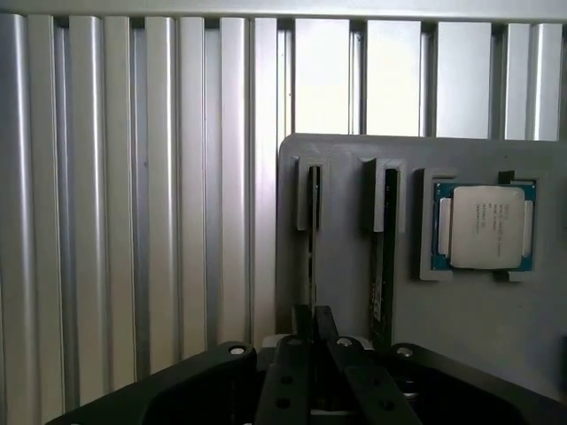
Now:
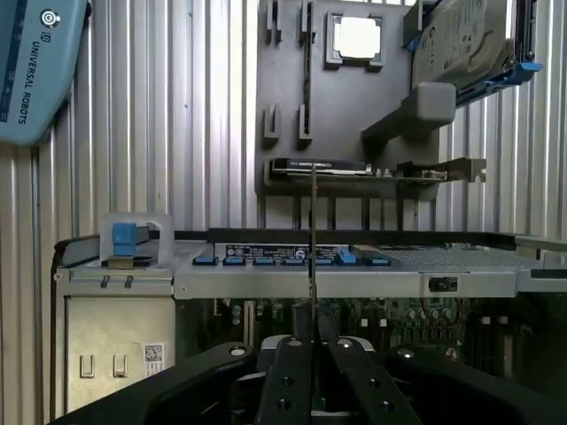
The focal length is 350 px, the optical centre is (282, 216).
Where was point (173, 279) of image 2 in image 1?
out of view
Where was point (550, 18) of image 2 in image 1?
out of view
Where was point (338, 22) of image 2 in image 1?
[447, 194]
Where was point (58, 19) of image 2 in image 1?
out of view
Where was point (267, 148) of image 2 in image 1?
out of view
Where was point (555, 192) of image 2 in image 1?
out of view
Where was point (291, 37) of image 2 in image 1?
[344, 218]
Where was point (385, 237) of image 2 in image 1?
out of view
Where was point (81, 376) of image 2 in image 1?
out of view
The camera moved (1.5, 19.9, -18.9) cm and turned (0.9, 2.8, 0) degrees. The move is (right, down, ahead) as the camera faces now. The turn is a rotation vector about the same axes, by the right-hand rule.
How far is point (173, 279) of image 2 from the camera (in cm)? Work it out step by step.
In image 1: out of view, so can't triangulate
Depth by eye ≈ 21.9 cm
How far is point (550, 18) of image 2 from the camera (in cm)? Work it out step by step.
In image 1: out of view, so can't triangulate
Depth by eye ≈ 41.1 cm
